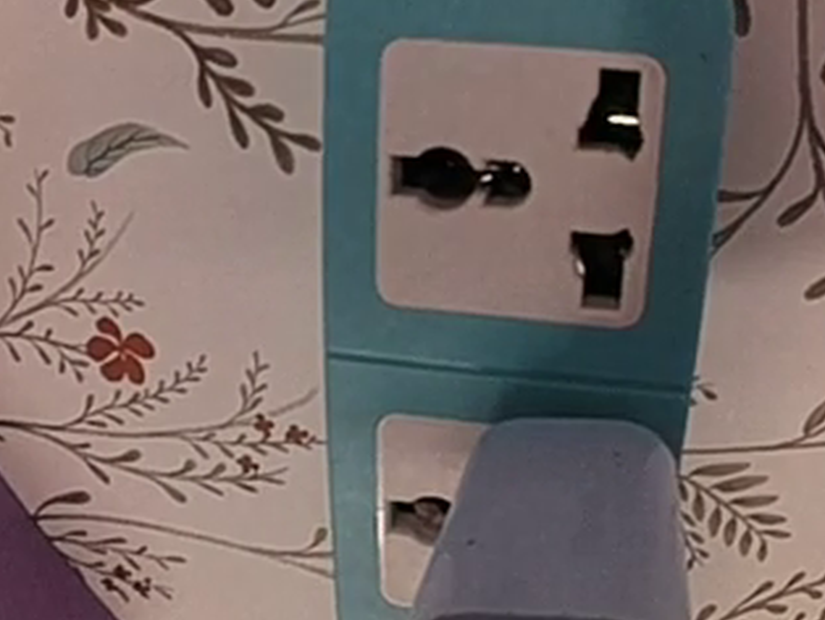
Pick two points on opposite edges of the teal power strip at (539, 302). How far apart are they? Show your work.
Physical span ~ 4.7 cm
Edge pixels: (326, 299), (702, 306)
Span in pixels = sqrt((702 - 326)**2 + (306 - 299)**2) = 376 px
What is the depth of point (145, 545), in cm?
16.8
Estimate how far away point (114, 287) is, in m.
0.152
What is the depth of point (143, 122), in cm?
14.3
